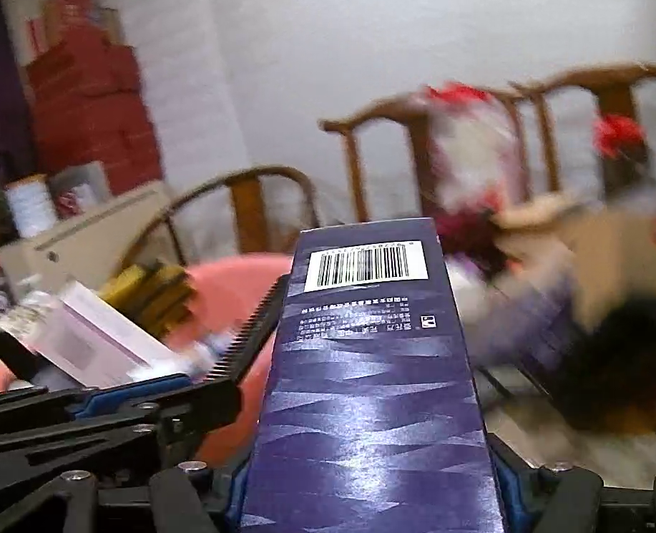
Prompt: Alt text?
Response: A gripper holds a dark purple box with a barcode in a cluttered room with wooden chairs.

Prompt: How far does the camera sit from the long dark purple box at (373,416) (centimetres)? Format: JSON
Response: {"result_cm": 11}

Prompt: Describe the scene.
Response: A black gripper with blue parts holds a patterned purple box up close. Behind it are a pink basin, assorted packages and several wooden chairs with things piled on them. A pale wall and a stack of red boxes or blocks are in the background.

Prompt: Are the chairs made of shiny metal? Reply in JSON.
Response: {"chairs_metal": false, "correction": "The chairs look wooden and brown."}

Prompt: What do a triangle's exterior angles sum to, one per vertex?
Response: They add up to 360 degrees.

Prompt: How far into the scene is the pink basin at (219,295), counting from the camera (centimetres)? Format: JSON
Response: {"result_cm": 59}

